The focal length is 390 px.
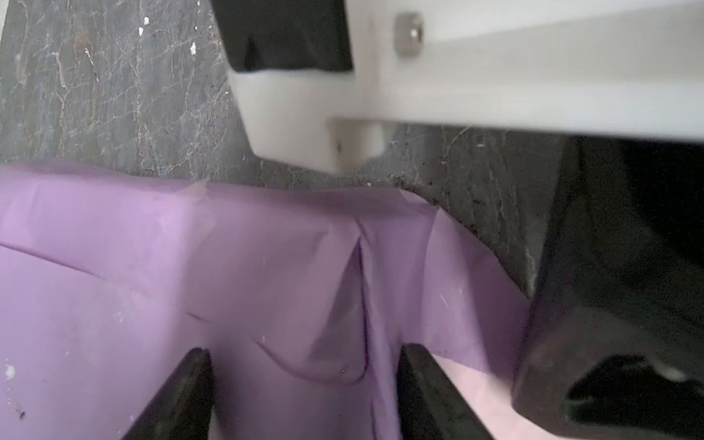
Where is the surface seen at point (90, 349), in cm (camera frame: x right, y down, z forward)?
(-7.8, 3.6, 11.4)

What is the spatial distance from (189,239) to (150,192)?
2.3cm

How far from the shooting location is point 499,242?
143 millimetres

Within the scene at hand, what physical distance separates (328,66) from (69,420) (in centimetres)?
12.5

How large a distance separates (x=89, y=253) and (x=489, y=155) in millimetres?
138

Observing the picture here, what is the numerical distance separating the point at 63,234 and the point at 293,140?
9.9 centimetres

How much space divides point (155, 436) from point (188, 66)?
0.617ft

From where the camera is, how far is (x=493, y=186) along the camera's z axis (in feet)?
0.469

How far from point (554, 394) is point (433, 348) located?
1.18 inches

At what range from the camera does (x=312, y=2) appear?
56mm

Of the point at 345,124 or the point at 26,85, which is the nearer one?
the point at 345,124

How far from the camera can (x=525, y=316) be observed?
0.456 feet

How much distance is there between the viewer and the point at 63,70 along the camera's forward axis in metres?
0.257

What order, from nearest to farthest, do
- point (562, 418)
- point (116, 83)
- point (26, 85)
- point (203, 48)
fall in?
point (562, 418) < point (203, 48) < point (116, 83) < point (26, 85)

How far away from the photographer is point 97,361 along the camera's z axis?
0.113m

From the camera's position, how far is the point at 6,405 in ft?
0.417

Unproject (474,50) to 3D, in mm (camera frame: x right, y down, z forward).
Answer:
(19, -25, 60)

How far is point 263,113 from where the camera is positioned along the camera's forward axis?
74 millimetres

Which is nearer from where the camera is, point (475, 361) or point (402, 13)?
point (402, 13)

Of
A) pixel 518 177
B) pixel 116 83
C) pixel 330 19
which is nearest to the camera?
pixel 330 19

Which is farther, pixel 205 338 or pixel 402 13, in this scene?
pixel 205 338

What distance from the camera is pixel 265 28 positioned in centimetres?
6.1

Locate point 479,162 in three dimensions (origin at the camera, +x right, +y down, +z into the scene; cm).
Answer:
(4.5, -2.0, 14.4)
